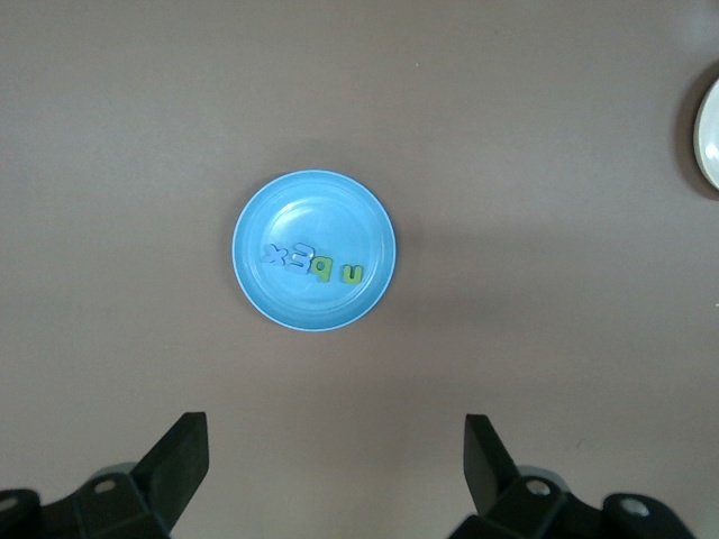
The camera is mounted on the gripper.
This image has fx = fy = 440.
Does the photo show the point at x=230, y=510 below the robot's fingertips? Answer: yes
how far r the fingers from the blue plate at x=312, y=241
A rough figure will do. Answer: 41 centimeters
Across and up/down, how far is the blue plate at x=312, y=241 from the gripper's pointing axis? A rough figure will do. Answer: left: 5 centimeters, up: 7 centimeters
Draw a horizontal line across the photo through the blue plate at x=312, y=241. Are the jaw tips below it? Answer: yes
